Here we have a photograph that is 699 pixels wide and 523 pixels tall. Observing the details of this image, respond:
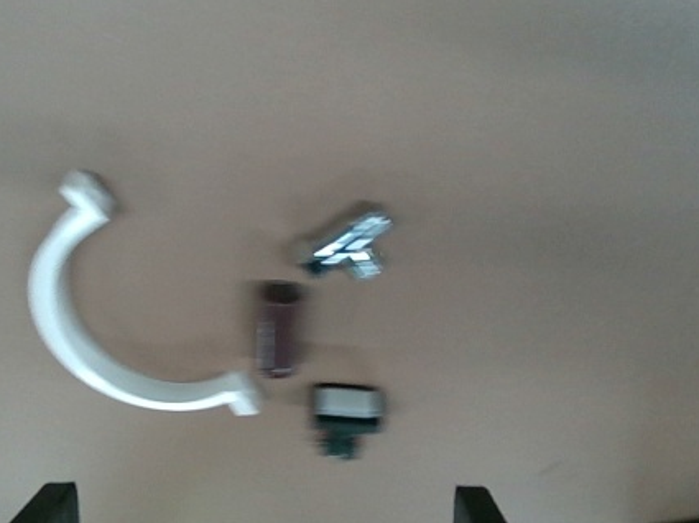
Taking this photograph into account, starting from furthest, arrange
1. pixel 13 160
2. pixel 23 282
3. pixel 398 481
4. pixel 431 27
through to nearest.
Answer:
pixel 398 481 > pixel 23 282 > pixel 13 160 > pixel 431 27

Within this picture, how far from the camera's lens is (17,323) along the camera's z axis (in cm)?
42.8

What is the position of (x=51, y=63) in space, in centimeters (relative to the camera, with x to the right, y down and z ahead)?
(-16.8, -11.2, 35.0)

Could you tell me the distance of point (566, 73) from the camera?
36.8 cm

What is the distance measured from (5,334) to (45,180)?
0.415 ft

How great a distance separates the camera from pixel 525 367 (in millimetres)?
462

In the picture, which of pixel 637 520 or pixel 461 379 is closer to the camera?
pixel 461 379

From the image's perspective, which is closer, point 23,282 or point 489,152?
point 489,152

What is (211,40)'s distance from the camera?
1.147ft

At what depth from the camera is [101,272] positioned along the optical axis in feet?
1.353

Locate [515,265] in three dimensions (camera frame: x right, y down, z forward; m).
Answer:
(0.107, 0.003, 0.423)

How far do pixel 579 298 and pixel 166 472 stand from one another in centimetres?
34.0

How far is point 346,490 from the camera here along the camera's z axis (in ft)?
1.686

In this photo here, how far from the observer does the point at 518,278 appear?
428mm

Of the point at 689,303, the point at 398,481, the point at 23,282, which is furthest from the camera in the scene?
the point at 398,481

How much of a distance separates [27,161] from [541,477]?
1.451ft

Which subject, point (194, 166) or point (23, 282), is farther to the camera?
point (23, 282)

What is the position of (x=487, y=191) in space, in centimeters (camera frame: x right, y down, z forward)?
(8.4, -4.3, 39.8)

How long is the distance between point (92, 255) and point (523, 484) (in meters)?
0.375

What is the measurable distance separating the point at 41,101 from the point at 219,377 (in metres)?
0.218

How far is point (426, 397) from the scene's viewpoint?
47.1 centimetres

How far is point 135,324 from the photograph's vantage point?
433mm

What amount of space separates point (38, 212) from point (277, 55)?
18.1 cm
